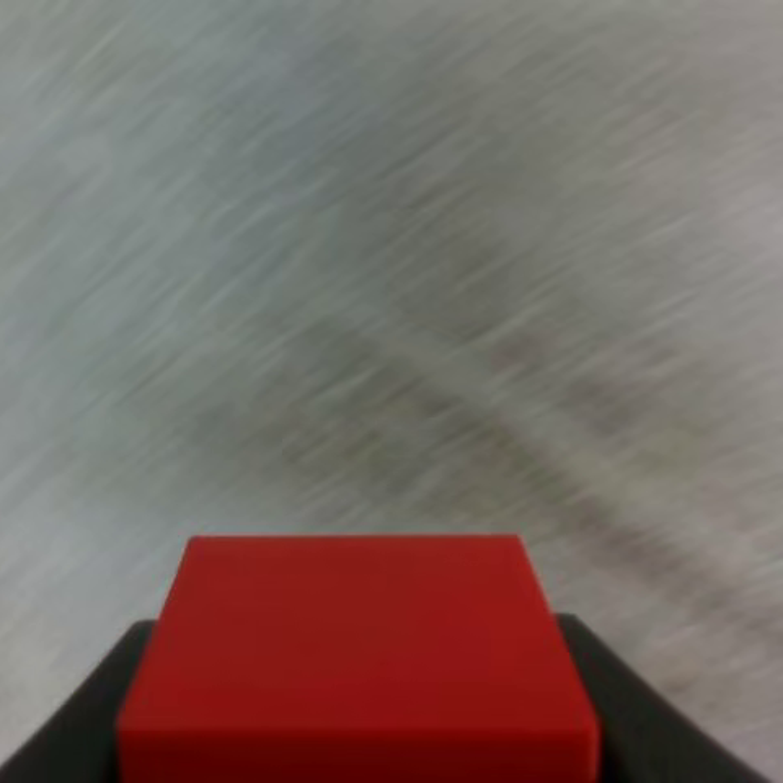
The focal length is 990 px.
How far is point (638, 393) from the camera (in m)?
0.29
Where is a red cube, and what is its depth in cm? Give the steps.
Location: (403, 659)
Edge pixels: (144, 659), (570, 659)
Size in the image = 570 - 144 = 426 px
Actual size: about 3.9 cm
Depth = focal length * actual size / size in the image = 990 * 3.9 / 426 = 9.1 cm
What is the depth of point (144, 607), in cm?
29.2
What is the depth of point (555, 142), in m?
0.28
